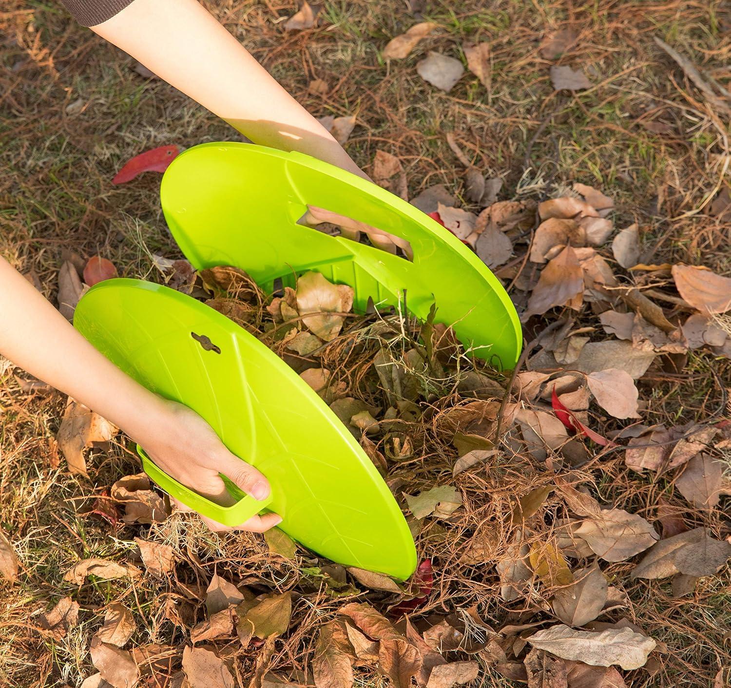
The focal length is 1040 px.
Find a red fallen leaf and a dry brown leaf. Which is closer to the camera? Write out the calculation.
Red fallen leaf: at (147, 163), depth ≈ 117.2 cm
Dry brown leaf: at (595, 645), depth ≈ 87.8 cm
Depths: 87.8 < 117.2
Answer: dry brown leaf
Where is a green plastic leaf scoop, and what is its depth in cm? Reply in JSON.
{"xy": [289, 245], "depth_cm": 98.1}
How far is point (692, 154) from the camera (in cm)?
117.1
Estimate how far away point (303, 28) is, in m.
1.288
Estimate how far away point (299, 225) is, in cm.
94.3
